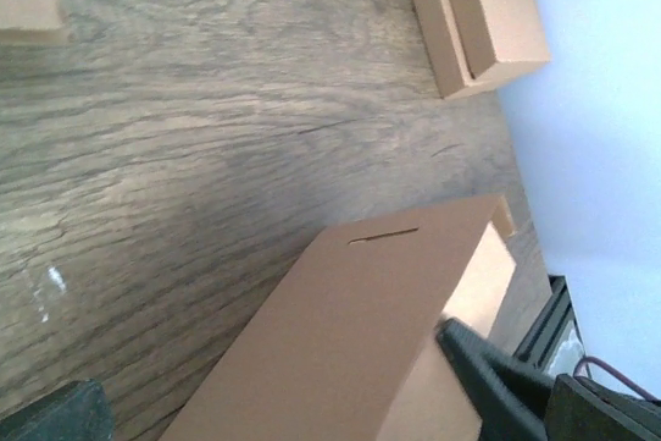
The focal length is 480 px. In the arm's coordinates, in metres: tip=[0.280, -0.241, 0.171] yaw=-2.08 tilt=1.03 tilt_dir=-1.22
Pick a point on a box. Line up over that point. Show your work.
Box: pixel (333, 414)
Going straight down, the gripper lands at: (49, 387)
Gap right in the image ≈ 0.056 m
Gap up in the image ≈ -0.008 m
Image right, in the arm's axes = (cos(yaw), sin(yaw)) = (cos(-2.08), sin(-2.08)) = (-0.487, -0.873)
Image up, in the arm's axes = (-sin(yaw), cos(yaw)) = (0.873, -0.487)
Move = gap right × image right + gap up × image up = 0.056 × (-0.487, -0.873) + (-0.008) × (0.873, -0.487) = (-0.034, -0.045) m
Goal = tip + move = (0.280, -0.241) + (-0.034, -0.045) = (0.246, -0.286) m
Distance to move = √((-0.034)² + (-0.045)²) = 0.056 m
Lined up to begin with (within 0.02 m)? 0.056 ≥ 0.02, so no
